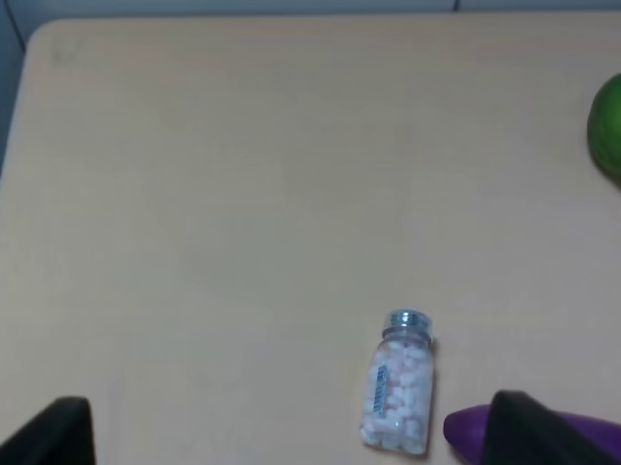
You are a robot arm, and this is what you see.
The bottle at (396, 406): how wide, in inches? Tell me briefly. In reality, the bottle at (396, 406) is 1.4 inches wide.
Range to the bottle at (396, 406), in inches? Answer in a sentence. As far as I can tell, the bottle at (396, 406) is 15.5 inches from the camera.
I'd like to know the distance between the silver cap at (401, 321) and the bottle at (396, 406). (Unit: inches) Answer in a sentence. The actual distance between the silver cap at (401, 321) and the bottle at (396, 406) is close to 2.1 inches.
What would a ruler say the bottle at (396, 406) is, lengthwise, in inches? Tell me briefly. Lengthwise, the bottle at (396, 406) comes in at around 3.3 inches.
